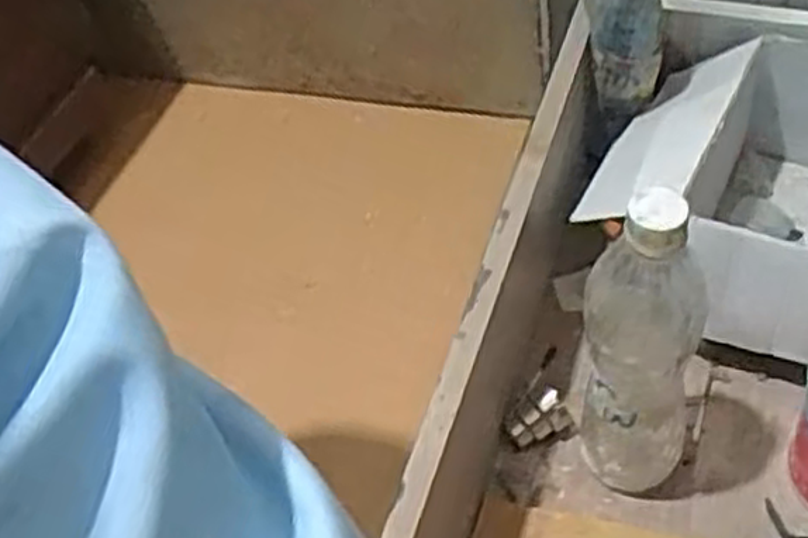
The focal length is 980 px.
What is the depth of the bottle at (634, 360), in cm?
58.5
